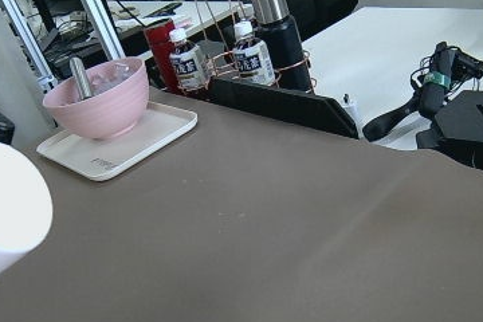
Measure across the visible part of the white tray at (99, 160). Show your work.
Actual size: about 26.5 cm
Edge pixels: (59, 163), (197, 118)
Size in pixels = sqrt((197 - 59)^2 + (163 - 118)^2) = 145 px
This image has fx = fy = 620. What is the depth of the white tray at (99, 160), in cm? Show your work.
Distance = focal length * actual size / size in pixels = 620 * 26.5 / 145 = 113.3 cm
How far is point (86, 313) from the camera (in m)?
0.717
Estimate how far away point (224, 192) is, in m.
0.854
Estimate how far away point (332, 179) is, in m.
0.794
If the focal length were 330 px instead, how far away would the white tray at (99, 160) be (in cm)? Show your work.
Distance = focal length * actual size / size in pixels = 330 * 26.5 / 145 = 60.3 cm
